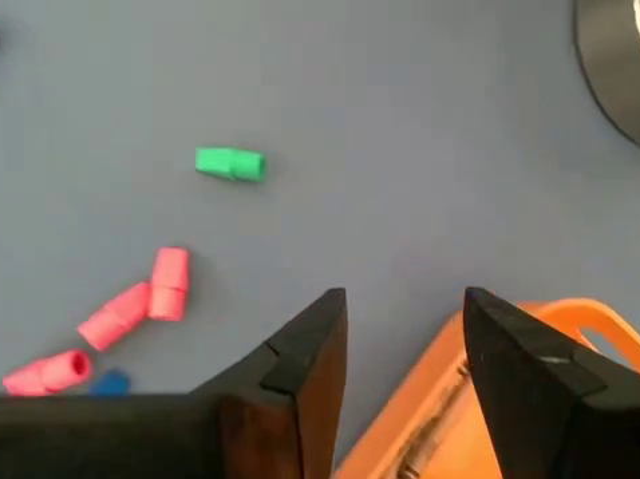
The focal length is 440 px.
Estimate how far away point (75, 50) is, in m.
0.146
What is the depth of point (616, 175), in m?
0.222
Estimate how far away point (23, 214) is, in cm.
14.1
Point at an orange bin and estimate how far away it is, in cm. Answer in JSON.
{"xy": [425, 443], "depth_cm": 17.9}
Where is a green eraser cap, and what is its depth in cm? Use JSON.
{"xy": [225, 162], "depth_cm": 15.4}
